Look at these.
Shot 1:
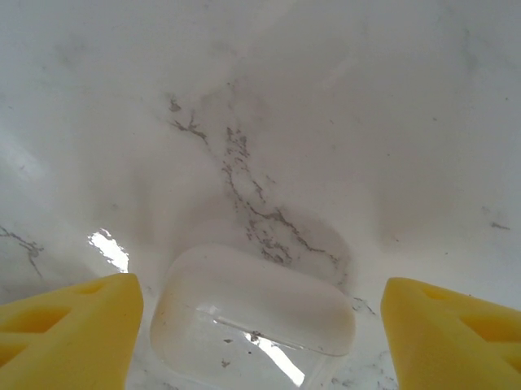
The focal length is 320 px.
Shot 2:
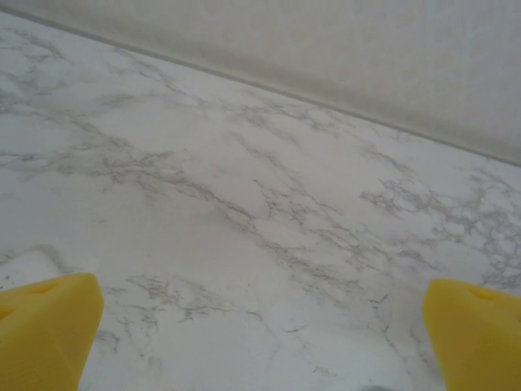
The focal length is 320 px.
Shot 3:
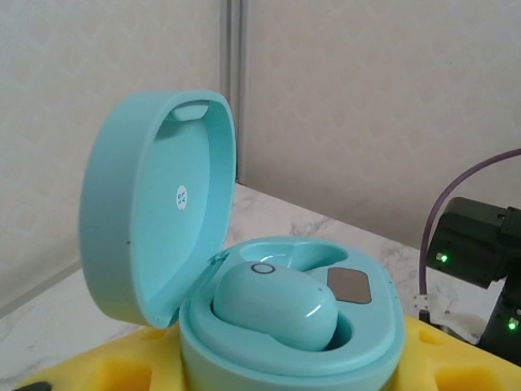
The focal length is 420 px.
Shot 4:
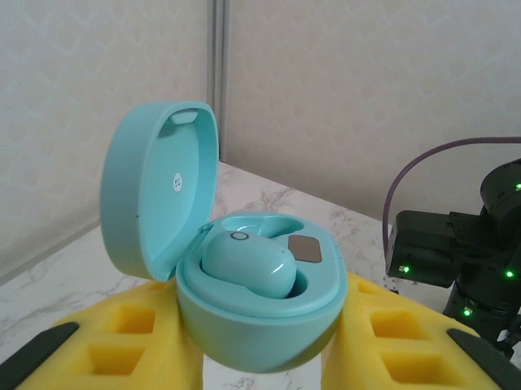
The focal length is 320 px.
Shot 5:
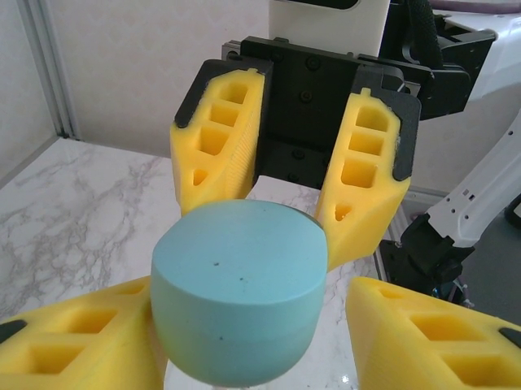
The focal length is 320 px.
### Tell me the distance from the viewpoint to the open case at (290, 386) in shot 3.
0.062 m

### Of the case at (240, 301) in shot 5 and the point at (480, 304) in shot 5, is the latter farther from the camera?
yes

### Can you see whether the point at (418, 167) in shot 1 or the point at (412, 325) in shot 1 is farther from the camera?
the point at (418, 167) in shot 1

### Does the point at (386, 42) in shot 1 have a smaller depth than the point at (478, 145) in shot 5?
yes

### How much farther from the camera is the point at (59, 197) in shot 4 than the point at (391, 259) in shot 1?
0.411 m

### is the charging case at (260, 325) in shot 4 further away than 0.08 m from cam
no

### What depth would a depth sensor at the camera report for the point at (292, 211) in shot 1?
0.101 m

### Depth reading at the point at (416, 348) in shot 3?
0.074 m

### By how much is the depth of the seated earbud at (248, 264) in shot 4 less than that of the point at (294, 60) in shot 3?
0.660 m

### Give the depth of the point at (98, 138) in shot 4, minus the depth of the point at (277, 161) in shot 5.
0.375 m

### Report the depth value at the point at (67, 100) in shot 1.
0.093 m

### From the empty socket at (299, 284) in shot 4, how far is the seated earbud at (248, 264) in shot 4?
0.014 m

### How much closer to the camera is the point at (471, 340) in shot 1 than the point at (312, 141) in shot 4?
0.677 m

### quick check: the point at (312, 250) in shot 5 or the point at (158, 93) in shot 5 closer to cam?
the point at (312, 250) in shot 5

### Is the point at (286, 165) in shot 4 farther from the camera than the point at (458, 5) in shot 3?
yes

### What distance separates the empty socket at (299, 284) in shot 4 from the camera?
0.072 m

